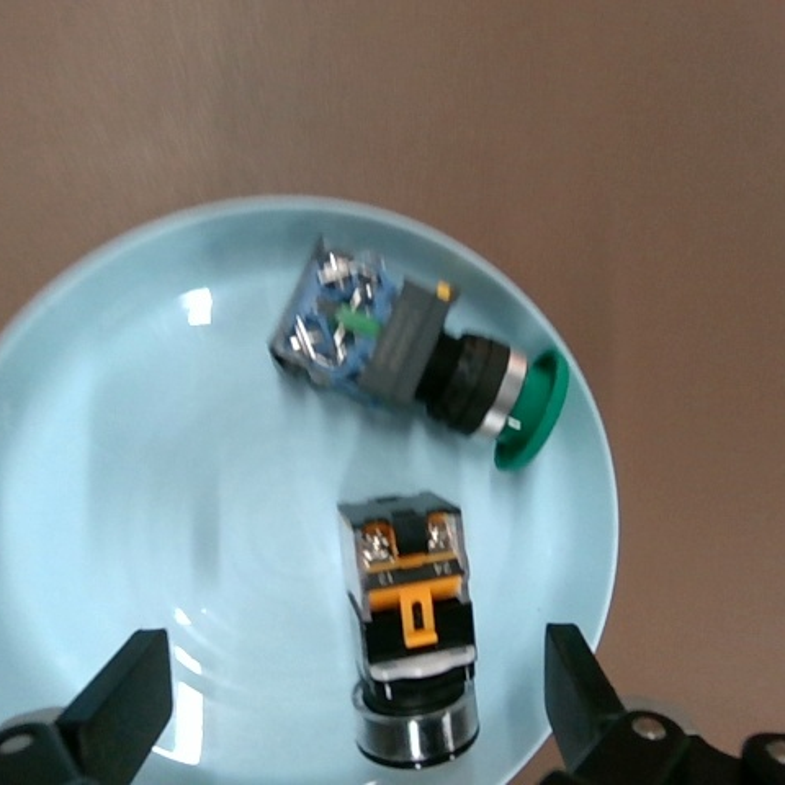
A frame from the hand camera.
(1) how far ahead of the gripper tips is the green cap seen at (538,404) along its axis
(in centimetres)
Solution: around 2cm
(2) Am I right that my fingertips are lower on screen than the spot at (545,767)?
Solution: no
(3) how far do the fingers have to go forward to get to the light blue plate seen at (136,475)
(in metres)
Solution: around 0.02m
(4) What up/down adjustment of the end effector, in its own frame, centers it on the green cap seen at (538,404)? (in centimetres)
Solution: 6cm up
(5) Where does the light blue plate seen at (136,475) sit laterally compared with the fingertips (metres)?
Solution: 0.06m left
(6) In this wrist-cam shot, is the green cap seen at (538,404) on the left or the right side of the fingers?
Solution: right
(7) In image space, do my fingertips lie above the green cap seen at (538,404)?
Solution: no
